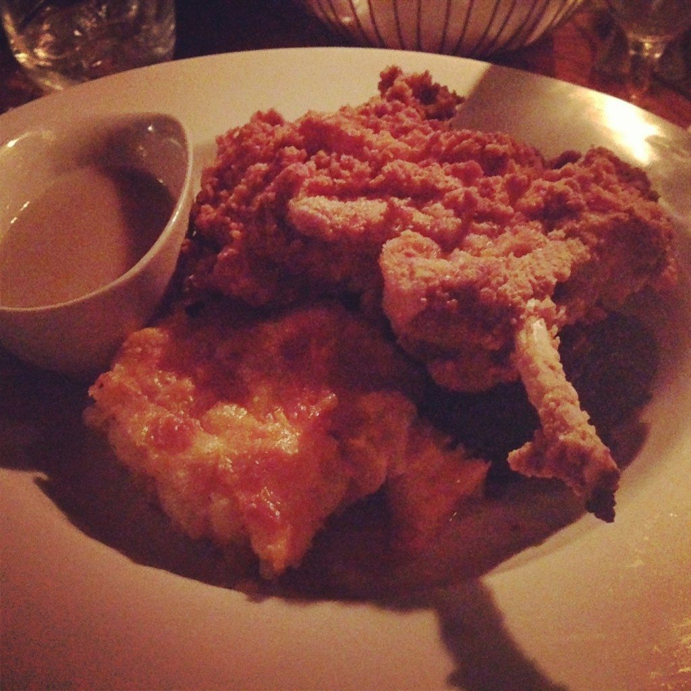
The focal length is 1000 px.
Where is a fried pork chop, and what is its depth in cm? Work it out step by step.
Location: (440, 247)
Endpoints: (219, 150), (599, 316)
Size in pixels = √((599 - 219)² + (316 - 150)²) = 415 px
True size ≈ 12.5 cm
Depth = focal length × true size / size in pixels = 1000 × 12.5 / 415 = 30.1 cm
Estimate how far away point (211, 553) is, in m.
0.299
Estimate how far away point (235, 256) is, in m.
0.307
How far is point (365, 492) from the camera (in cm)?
30.5
